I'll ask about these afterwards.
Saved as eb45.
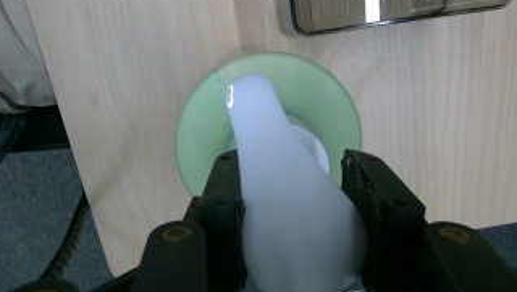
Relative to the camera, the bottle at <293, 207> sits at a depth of 8.4cm.
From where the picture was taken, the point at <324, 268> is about 7.9cm away.
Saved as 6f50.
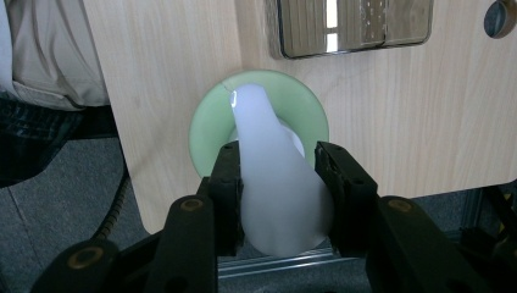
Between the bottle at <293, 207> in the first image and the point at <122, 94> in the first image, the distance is 27.0cm.
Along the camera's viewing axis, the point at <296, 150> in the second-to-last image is 10.2cm out.
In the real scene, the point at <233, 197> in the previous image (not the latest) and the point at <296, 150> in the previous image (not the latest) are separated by 3.0cm, point to point.
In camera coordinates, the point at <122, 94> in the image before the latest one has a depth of 31.4cm.
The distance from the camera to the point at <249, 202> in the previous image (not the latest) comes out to 8.7cm.
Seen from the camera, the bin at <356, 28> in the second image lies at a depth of 33.3cm.
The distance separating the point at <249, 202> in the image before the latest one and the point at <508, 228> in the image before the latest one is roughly 140.4cm.
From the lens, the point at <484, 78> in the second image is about 37.2cm away.
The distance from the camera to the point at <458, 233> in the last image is 130.6cm.
